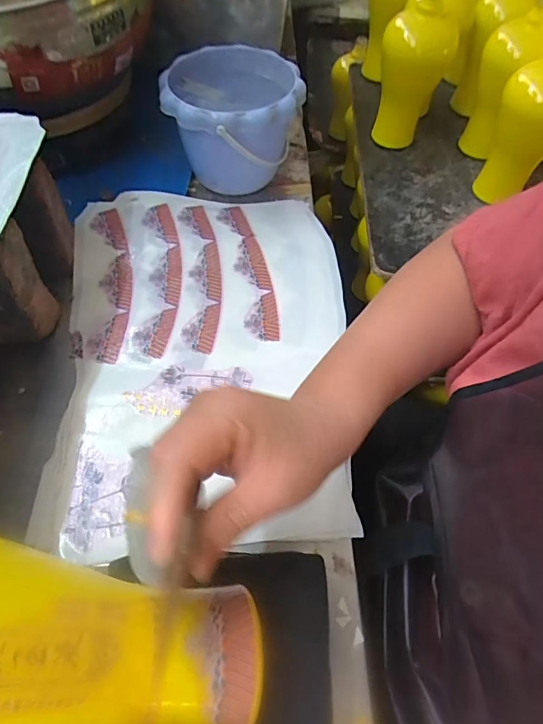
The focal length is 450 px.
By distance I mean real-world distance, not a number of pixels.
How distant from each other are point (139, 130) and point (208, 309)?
0.309 metres

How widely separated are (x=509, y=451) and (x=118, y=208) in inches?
18.78

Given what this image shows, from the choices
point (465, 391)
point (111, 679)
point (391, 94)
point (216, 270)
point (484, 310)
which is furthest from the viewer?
point (391, 94)

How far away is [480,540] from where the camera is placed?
22.8cm

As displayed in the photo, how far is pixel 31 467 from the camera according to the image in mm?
369

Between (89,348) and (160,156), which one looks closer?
(89,348)

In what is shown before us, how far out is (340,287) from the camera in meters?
0.482

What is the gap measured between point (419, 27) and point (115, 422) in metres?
0.658

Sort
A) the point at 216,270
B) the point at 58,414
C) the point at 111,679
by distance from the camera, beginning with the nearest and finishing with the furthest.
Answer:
the point at 111,679 < the point at 58,414 < the point at 216,270

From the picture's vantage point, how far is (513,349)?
0.860ft

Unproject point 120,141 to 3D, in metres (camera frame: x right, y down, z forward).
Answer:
(-0.195, -0.284, 0.587)

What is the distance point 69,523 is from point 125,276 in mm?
261

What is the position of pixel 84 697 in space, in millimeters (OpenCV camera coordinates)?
(-76, 136, 176)

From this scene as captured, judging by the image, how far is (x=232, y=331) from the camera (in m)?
0.453

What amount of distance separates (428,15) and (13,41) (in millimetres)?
534

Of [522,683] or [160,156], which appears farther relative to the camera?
[160,156]

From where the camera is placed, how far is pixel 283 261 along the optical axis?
510 millimetres

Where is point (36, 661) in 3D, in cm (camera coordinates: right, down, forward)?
(-9.2, 11.7, 16.9)

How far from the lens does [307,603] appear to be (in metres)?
0.319

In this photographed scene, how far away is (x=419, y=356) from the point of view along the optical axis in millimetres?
310

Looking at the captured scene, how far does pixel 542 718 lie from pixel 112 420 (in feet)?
1.096

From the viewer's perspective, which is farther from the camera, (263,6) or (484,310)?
(263,6)

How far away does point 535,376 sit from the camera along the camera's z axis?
0.235 meters
